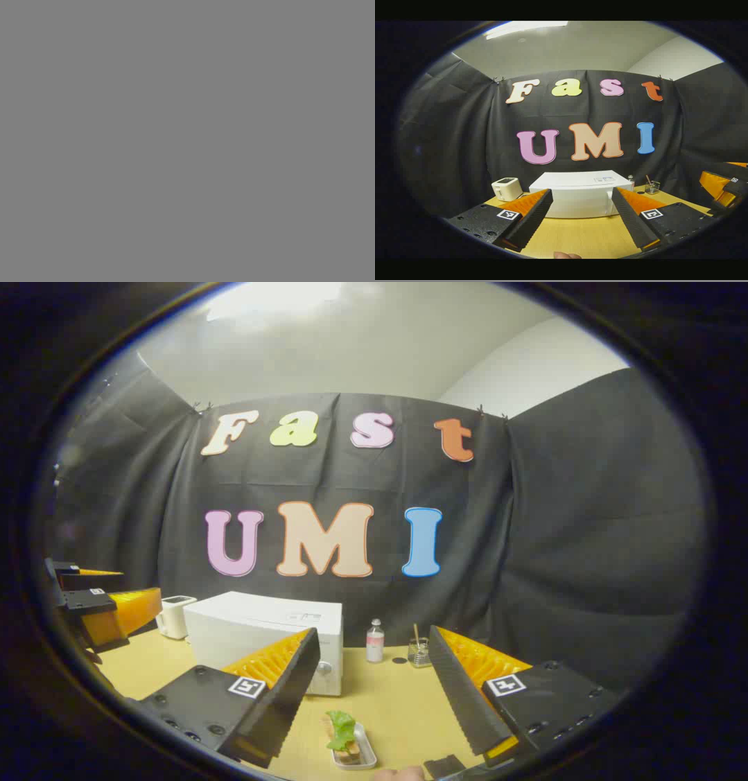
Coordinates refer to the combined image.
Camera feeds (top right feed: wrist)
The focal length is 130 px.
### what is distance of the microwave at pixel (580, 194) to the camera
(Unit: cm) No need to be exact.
I'd say 44 cm.

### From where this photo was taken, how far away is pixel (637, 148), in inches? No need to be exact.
It's about 29 in away.

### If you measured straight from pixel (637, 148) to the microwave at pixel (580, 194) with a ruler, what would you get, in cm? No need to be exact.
~58 cm

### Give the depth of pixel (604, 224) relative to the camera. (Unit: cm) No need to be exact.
About 39 cm from the camera.

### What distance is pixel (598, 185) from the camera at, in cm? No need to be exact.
It's 44 cm away.

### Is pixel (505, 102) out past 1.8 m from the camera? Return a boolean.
False

